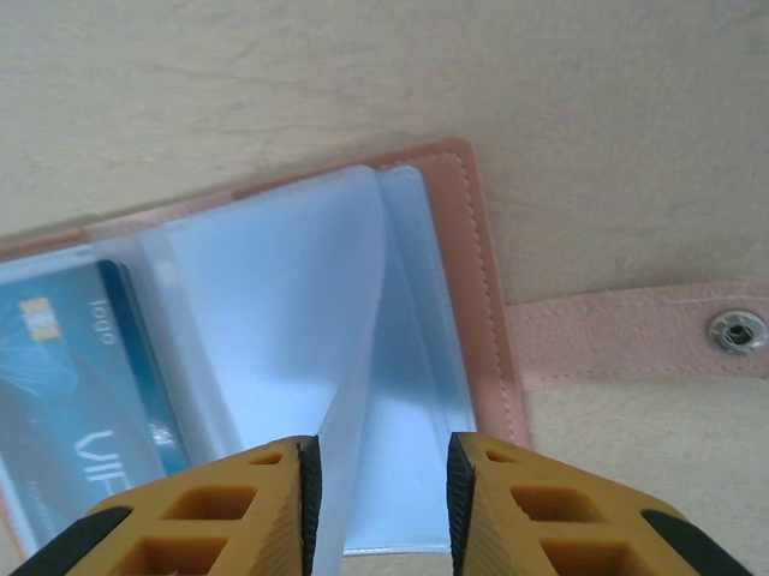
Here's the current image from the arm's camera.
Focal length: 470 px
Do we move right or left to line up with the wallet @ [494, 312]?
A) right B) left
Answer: A) right
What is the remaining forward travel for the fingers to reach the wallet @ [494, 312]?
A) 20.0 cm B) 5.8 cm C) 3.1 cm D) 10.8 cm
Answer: C) 3.1 cm
